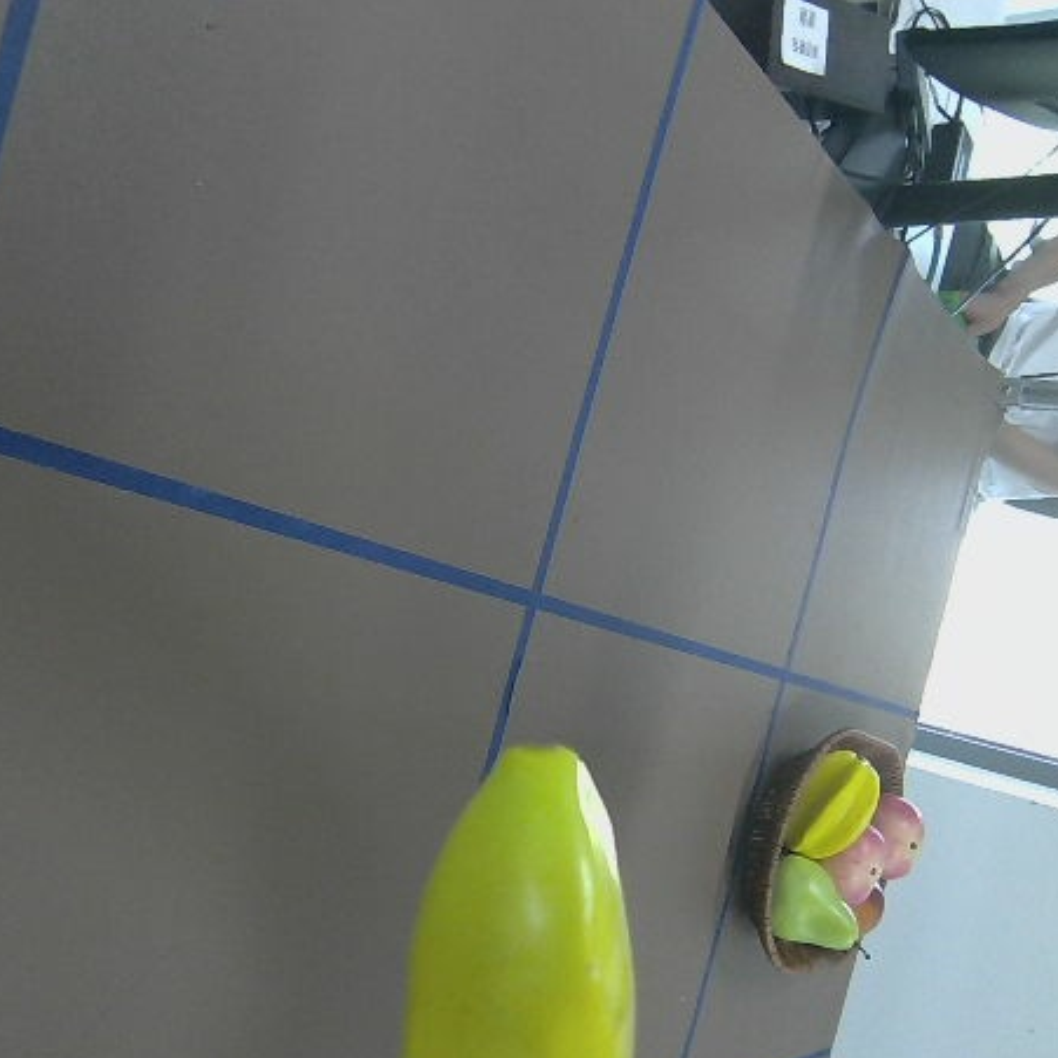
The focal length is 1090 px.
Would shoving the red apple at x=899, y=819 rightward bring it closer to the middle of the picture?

no

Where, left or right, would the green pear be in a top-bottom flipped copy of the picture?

right

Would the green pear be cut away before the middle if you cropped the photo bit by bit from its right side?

yes

